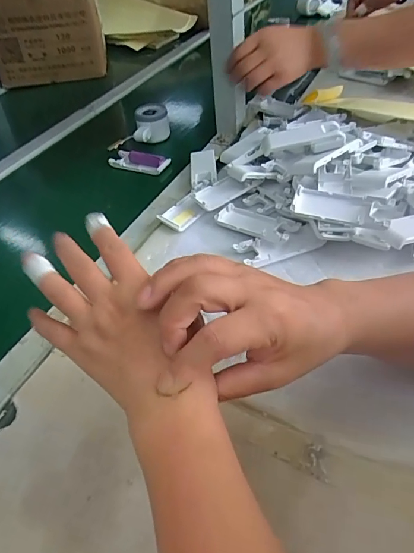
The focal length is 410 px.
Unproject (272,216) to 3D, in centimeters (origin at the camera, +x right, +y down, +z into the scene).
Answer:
(8.3, -7.8, 52.6)

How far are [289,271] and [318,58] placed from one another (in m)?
0.324

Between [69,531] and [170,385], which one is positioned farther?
[69,531]

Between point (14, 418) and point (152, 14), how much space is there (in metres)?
1.241

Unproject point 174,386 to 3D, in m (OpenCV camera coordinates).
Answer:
(-0.019, 0.061, 0.231)

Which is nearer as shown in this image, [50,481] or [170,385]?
[170,385]

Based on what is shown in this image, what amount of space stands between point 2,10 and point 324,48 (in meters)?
0.745

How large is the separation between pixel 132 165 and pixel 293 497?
53.0 centimetres

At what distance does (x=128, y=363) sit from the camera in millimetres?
242

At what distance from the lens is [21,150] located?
2.402ft

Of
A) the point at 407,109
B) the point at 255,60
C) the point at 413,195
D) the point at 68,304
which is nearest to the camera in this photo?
the point at 68,304

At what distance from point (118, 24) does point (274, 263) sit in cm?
117.2

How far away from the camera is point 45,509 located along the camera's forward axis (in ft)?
1.026

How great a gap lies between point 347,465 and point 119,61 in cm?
125.1

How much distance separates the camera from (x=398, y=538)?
295mm

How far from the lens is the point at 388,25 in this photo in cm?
53.5

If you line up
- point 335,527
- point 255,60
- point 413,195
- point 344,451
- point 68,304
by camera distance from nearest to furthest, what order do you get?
point 68,304 → point 335,527 → point 344,451 → point 413,195 → point 255,60

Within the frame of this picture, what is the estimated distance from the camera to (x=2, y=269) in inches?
28.50

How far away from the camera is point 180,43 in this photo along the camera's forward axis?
113.9 cm

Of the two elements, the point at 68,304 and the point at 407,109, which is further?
the point at 407,109

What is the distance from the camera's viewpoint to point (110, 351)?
249mm

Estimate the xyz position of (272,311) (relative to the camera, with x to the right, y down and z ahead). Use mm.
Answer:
(37, 20, 236)

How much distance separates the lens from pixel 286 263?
47.4cm
